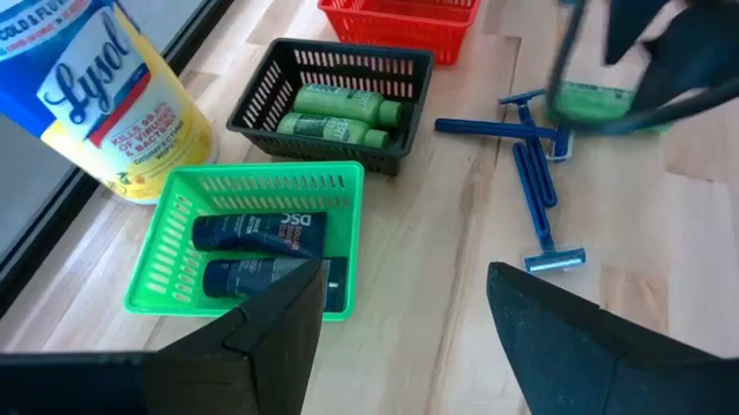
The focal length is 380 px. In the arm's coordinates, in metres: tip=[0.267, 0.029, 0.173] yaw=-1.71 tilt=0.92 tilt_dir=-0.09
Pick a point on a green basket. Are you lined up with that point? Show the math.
Green basket: at (248, 247)
Going straight down, the gripper lands at: (407, 374)
Gap right in the picture ≈ -0.119 m
Gap up in the picture ≈ 0.090 m
Picture right, in the arm's axes = (cos(yaw), sin(yaw)) = (cos(-1.71), sin(-1.71)) = (-0.139, -0.990)
Picture up, in the arm's axes = (-sin(yaw), cos(yaw)) = (0.990, -0.139)
Move = gap right * picture right + gap up * picture up = -0.119 * (-0.139, -0.990) + 0.090 * (0.990, -0.139) = (0.106, 0.105) m
Target = tip + move = (0.267, 0.029) + (0.106, 0.105) = (0.373, 0.134) m
Length of the move = sqrt(0.106^2 + 0.105^2) = 0.149 m
Lined up (within 0.02 m)? 0.149 >= 0.02, so no
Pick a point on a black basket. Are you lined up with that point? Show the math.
Black basket: at (336, 81)
Going straight down, the gripper lands at: (407, 374)
Gap right in the picture ≈ -0.056 m
Gap up in the picture ≈ 0.264 m
Picture right, in the arm's axes = (cos(yaw), sin(yaw)) = (cos(-1.71), sin(-1.71)) = (-0.139, -0.990)
Picture up, in the arm's axes = (-sin(yaw), cos(yaw)) = (0.990, -0.139)
Move = gap right * picture right + gap up * picture up = -0.056 * (-0.139, -0.990) + 0.264 * (0.990, -0.139) = (0.269, 0.019) m
Target = tip + move = (0.267, 0.029) + (0.269, 0.019) = (0.536, 0.048) m
Length of the move = sqrt(0.269^2 + 0.019^2) = 0.270 m
Lined up (within 0.02 m)? 0.270 >= 0.02, so no
